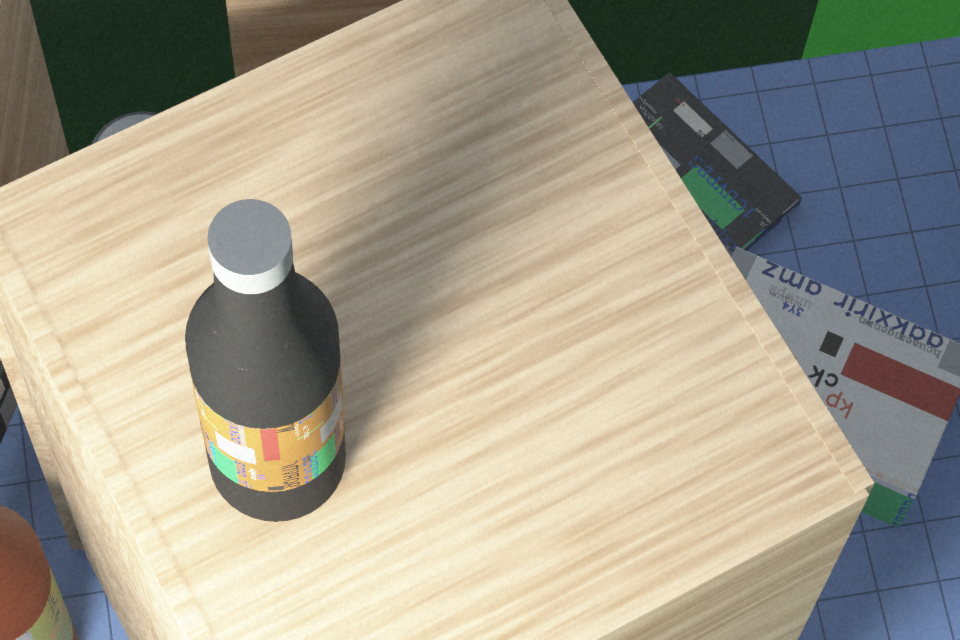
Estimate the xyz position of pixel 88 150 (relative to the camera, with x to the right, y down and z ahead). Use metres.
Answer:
(-0.179, -0.078, 1.222)

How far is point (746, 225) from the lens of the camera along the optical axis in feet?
5.846

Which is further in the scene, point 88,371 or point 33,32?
point 33,32

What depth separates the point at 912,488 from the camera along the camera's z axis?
165.5 cm

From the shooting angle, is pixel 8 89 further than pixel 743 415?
Yes

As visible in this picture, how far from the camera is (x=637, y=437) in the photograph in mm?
1175

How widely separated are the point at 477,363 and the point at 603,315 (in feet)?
0.201

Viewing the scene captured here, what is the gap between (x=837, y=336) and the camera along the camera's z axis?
66.67 inches

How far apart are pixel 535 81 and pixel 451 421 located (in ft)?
0.570

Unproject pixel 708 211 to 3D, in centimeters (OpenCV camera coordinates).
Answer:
(15.3, -7.3, 178.5)

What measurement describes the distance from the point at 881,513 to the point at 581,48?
1.842 ft

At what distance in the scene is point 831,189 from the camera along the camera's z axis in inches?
71.19

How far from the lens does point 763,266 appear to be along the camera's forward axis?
171.1cm

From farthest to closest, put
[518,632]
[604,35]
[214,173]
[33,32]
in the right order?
[604,35]
[33,32]
[214,173]
[518,632]

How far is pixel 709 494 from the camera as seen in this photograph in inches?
45.88

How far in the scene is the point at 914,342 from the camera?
1693 mm

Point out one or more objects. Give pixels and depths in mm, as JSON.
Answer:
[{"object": "bottle", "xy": [266, 370], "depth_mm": 1012}]

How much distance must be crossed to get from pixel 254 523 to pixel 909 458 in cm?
62.6
